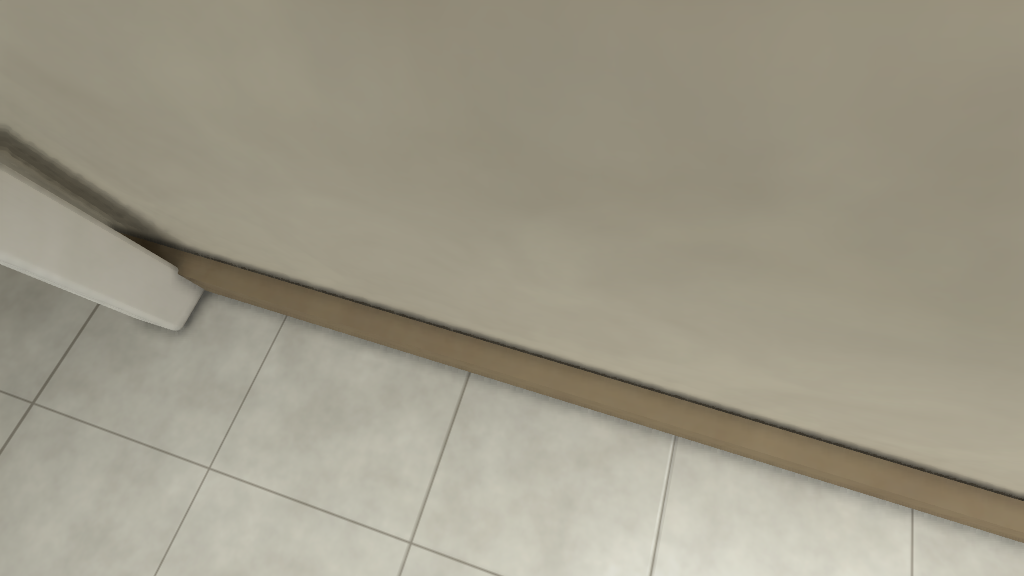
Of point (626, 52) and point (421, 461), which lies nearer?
point (626, 52)

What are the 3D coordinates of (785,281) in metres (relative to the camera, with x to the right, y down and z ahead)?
(0.330, -0.008, 0.572)

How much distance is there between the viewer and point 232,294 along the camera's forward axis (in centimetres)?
143.5

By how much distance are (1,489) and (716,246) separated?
1.936 m

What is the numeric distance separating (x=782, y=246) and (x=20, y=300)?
2153 mm

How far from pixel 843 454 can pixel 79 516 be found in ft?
6.574

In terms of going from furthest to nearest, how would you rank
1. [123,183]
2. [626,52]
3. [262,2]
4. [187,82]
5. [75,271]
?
[75,271]
[123,183]
[187,82]
[262,2]
[626,52]

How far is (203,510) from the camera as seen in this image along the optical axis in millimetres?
1286

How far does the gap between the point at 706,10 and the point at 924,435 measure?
3.389ft

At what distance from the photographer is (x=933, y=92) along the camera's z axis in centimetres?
30.9

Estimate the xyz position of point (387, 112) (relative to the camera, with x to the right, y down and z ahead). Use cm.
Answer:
(-13.4, -18.8, 50.8)

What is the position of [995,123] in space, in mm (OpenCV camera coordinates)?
(322, -110, 315)

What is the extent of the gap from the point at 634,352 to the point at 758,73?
2.424ft

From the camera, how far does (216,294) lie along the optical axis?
1.523 meters

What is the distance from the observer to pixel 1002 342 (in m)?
0.549

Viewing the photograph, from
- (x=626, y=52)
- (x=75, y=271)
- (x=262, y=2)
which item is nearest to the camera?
(x=626, y=52)

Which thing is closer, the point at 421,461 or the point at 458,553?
the point at 458,553

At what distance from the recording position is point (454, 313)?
1.166 meters

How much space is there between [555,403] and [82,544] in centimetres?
132.5

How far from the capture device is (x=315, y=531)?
1257 mm

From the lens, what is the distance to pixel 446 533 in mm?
1244

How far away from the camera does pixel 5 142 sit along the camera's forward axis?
1016 millimetres

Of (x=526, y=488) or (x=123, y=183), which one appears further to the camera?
(x=526, y=488)
